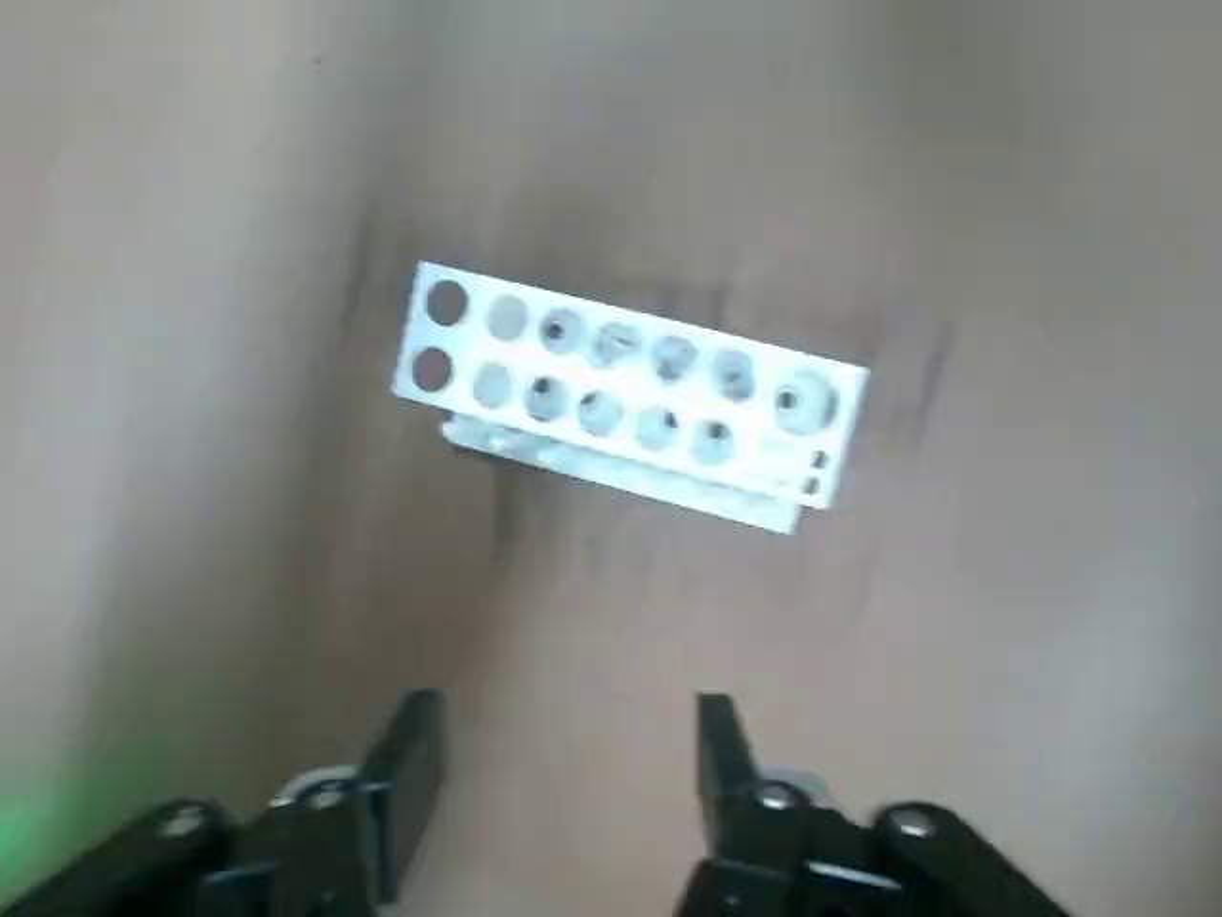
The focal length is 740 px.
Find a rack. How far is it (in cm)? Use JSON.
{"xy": [631, 392], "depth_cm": 36.0}
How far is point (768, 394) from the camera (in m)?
0.350
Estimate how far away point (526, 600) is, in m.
0.472
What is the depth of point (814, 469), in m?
0.349
